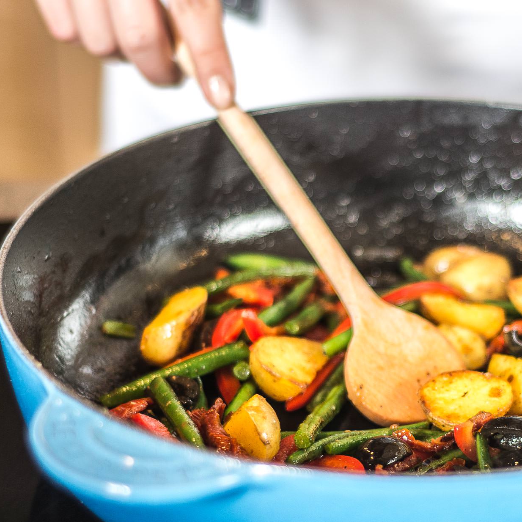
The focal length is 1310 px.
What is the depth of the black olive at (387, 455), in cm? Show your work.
Opposite edges: (361, 463), (406, 444)
Actual span ≈ 1.8 cm
Apparent span = √((406 - 361)² + (463 - 444)²) = 49 px
Depth = focal length × actual span / apparent span = 1310 × 1.8 / 49 = 48.1 cm
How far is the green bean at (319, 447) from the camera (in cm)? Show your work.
Opposite edges: (286, 463), (353, 432)
Actual span ≈ 2.8 cm
Apparent span = √((353 - 286)² + (463 - 432)²) = 74 px
Depth = focal length × actual span / apparent span = 1310 × 2.8 / 74 = 49.6 cm
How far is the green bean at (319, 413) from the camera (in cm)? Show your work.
Opposite edges: (345, 386), (296, 445)
Actual span ≈ 3.0 cm
Apparent span = √((345 - 296)² + (445 - 386)²) = 77 px
Depth = focal length × actual span / apparent span = 1310 × 3.0 / 77 = 51.0 cm
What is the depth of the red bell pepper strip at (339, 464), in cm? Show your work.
Opposite edges: (307, 463), (364, 468)
Actual span ≈ 2.2 cm
Apparent span = √((364 - 307)² + (468 - 463)²) = 57 px
Depth = focal length × actual span / apparent span = 1310 × 2.2 / 57 = 50.6 cm
